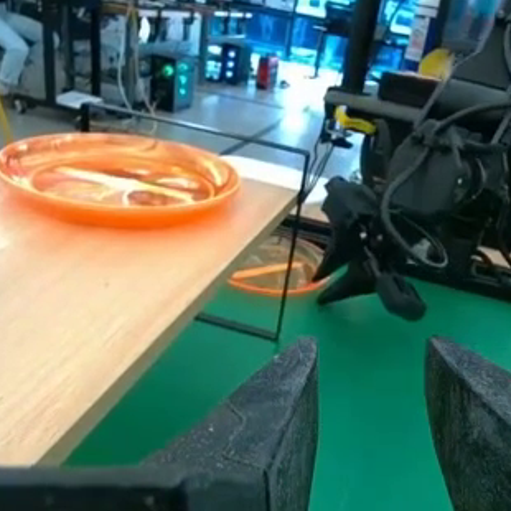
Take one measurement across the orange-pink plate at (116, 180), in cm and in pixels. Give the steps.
Real span ≈ 14.7 cm
Opposite edges: (2, 180), (238, 180)
Apparent span = 238 − 2 = 236 px
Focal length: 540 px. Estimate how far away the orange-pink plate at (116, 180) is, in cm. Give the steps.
Distance = focal length × real span ÷ apparent span = 540 × 14.7 ÷ 236 = 33.6 cm
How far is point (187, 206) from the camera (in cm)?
32.7
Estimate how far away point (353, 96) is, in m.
0.997
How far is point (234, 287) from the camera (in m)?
0.574
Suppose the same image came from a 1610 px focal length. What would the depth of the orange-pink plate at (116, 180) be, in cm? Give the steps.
Distance = focal length × real span ÷ apparent span = 1610 × 14.7 ÷ 236 = 100.3 cm
